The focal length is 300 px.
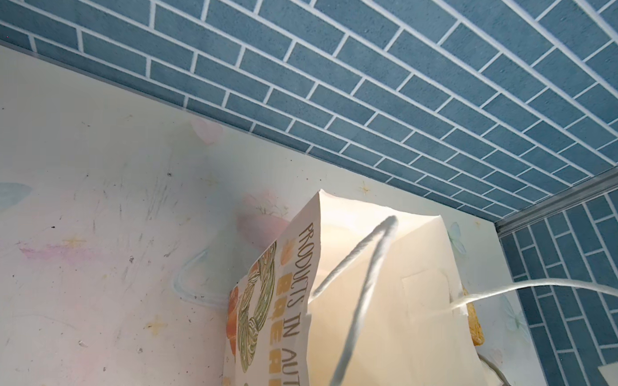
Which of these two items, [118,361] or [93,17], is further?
[93,17]

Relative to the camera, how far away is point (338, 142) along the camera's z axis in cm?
61.7

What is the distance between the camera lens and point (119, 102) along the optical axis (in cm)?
47.1

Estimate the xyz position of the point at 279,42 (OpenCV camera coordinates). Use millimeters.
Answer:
(-44, -196, 452)

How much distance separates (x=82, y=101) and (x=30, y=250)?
224 millimetres

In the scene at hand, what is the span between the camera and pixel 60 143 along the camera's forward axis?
0.396 metres

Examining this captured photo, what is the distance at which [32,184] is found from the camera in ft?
1.161

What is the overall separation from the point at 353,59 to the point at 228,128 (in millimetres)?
239

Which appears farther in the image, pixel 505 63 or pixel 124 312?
pixel 505 63

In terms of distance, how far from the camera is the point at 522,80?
523mm

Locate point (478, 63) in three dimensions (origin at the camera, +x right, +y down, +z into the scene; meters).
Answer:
(0.253, -0.177, 0.494)

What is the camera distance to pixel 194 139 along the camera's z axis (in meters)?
0.504

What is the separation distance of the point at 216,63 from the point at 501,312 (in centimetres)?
77.7

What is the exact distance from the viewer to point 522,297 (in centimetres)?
82.9

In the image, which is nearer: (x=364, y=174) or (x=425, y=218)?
(x=425, y=218)

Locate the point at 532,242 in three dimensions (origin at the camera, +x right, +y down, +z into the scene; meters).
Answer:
(0.612, 0.134, 0.849)

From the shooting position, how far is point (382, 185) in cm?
68.7

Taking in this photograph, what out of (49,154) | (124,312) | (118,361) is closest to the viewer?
(118,361)

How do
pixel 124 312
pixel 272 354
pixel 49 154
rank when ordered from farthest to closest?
pixel 49 154, pixel 124 312, pixel 272 354

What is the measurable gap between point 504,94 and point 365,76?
0.243 meters

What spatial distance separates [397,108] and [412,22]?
0.138 meters

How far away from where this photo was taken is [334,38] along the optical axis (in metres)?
0.451

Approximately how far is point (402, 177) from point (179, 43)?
0.512 m
